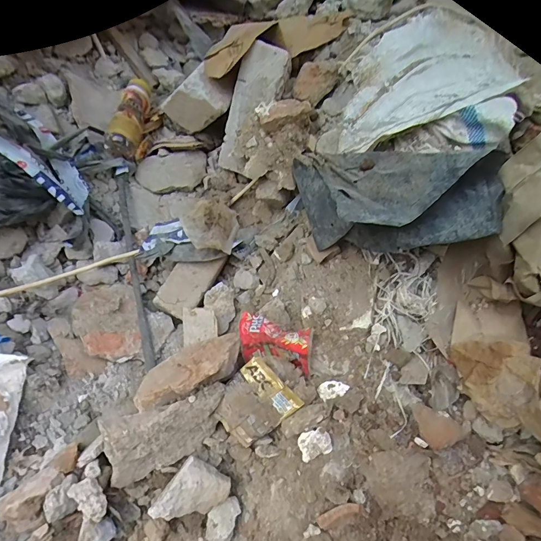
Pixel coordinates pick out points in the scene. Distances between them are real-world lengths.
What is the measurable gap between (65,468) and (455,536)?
0.50 metres

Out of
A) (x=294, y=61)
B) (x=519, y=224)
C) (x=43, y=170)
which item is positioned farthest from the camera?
(x=294, y=61)

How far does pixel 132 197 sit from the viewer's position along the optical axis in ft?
2.23

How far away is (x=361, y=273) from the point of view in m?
0.54

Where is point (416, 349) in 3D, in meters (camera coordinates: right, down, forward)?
(0.195, 0.106, 0.476)

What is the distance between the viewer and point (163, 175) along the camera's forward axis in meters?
0.67

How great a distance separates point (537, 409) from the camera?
1.285ft

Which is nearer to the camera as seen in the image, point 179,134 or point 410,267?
point 410,267

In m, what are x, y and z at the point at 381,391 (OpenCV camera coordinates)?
(0.147, 0.160, 0.471)

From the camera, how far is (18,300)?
55.8 centimetres

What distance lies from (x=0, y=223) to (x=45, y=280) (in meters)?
0.10

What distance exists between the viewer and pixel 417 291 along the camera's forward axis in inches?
20.12

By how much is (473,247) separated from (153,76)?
641 millimetres

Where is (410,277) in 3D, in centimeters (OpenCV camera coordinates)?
(19.1, 1.1, 49.4)

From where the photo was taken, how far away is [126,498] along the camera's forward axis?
1.524 ft

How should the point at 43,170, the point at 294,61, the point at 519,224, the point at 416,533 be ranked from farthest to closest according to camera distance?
the point at 294,61, the point at 43,170, the point at 416,533, the point at 519,224

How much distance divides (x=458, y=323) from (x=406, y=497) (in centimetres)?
23.4

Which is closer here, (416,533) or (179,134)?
(416,533)

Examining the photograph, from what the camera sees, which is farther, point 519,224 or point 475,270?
point 475,270

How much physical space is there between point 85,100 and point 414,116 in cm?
54.5

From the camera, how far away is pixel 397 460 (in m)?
0.43

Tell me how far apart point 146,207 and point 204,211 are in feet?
0.46

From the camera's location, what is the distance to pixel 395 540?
1.463ft
